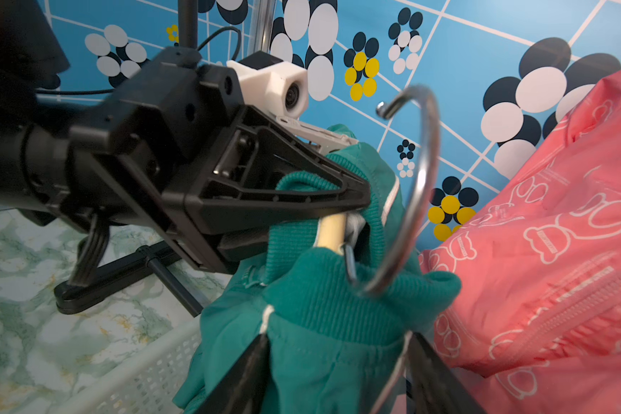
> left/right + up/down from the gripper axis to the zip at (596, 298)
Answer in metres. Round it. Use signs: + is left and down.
[-0.18, 0.04]
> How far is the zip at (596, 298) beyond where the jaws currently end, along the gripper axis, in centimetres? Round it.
6
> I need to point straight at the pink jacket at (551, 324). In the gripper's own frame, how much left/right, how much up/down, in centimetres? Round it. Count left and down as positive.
[-17, 7]
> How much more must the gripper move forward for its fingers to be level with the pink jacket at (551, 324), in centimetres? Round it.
7
